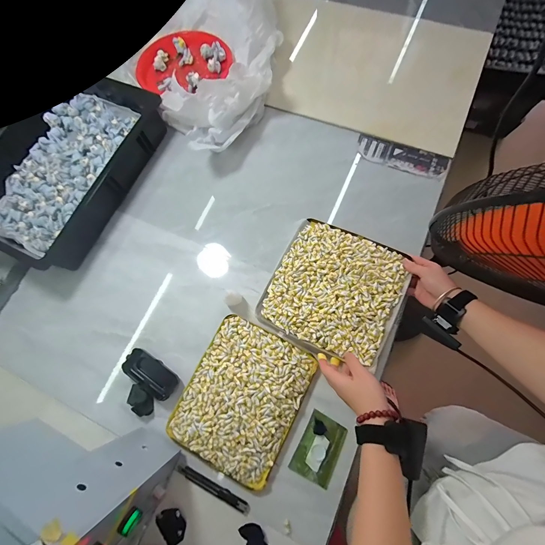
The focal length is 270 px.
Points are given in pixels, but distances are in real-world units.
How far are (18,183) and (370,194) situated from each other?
0.814 metres

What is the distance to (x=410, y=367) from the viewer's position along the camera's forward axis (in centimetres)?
113.1

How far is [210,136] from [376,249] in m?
0.449

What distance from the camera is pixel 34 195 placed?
0.634m

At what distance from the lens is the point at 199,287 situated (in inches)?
22.90

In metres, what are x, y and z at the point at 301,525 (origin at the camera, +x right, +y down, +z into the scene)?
(0.048, 0.412, 0.446)

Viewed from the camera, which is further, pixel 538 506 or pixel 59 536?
pixel 538 506

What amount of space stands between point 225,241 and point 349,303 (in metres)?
0.296

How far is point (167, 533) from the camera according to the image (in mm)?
456

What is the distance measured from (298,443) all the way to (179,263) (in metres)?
0.420

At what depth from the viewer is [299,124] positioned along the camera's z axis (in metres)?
0.666

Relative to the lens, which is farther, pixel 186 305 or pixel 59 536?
pixel 186 305

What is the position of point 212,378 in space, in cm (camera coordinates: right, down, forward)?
(-11.0, 19.5, 50.3)

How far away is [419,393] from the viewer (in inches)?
43.36

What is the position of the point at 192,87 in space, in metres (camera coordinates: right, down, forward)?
(-0.193, -0.444, 0.659)

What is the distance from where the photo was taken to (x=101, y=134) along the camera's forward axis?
66.7 cm

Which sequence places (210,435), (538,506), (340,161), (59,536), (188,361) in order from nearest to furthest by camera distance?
(59,536), (538,506), (210,435), (188,361), (340,161)

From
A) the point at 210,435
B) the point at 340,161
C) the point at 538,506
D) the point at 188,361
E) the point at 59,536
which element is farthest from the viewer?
the point at 340,161

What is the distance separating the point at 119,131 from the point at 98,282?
1.221ft

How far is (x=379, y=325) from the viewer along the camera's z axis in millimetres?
487

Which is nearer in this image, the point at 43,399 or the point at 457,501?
the point at 457,501

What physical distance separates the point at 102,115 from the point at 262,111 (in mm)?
399

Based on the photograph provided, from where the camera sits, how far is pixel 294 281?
0.536 m
